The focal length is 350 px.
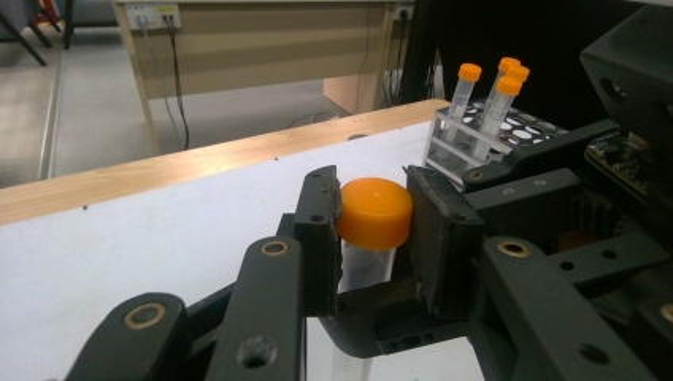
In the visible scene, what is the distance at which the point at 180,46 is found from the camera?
1318 mm

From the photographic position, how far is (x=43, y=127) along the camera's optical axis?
1.82 metres

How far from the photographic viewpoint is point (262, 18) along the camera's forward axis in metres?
1.40

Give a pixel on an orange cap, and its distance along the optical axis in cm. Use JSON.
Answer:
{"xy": [375, 213], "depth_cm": 9.4}

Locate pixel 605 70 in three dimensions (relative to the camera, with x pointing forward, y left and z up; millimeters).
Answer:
(104, -82, 36)

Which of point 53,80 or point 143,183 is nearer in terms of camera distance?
point 143,183

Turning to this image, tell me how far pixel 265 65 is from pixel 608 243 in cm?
158.3

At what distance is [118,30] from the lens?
3.55 m

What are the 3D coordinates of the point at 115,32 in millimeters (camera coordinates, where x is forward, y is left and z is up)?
(3514, 2274, 1626)

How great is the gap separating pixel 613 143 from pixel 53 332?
0.32 meters

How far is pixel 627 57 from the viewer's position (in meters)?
0.10

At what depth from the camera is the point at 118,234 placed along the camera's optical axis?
0.30m

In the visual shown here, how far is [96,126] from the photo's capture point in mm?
1874

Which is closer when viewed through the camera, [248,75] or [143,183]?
[143,183]

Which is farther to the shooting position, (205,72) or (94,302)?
(205,72)

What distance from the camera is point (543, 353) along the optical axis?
1.82 inches

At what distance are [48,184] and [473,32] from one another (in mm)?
1341

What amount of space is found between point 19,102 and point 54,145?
0.69 metres
